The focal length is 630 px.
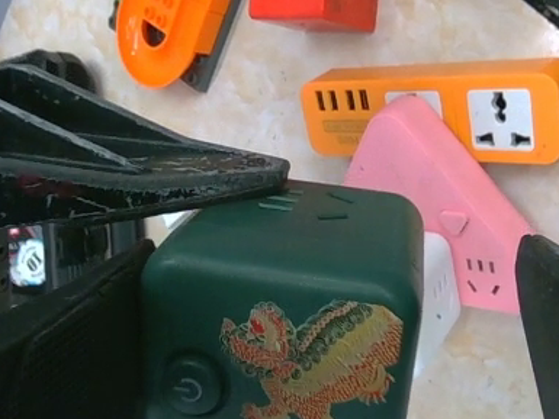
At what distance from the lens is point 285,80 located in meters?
0.450

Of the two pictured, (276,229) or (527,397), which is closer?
(276,229)

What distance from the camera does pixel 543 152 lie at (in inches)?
12.18

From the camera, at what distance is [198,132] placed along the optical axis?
51.1 cm

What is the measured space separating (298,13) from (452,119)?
112 mm

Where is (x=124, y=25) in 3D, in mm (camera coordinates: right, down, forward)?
(-125, -150, 515)

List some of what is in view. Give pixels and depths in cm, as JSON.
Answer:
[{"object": "dark green cube plug", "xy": [276, 353], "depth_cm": 12.7}]

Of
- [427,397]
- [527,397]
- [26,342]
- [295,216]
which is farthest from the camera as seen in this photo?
[427,397]

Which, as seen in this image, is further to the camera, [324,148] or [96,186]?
[324,148]

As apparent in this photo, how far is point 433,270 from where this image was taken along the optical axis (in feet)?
1.047

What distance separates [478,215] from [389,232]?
0.196 m

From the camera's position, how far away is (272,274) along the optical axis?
12.2 centimetres

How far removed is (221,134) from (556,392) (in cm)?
40.0

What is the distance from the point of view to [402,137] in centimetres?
32.2

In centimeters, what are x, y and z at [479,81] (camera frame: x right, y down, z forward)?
(10.4, -6.6, 31.4)

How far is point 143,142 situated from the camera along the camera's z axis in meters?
0.163

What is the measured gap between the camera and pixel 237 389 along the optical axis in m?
0.131

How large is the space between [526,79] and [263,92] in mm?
215
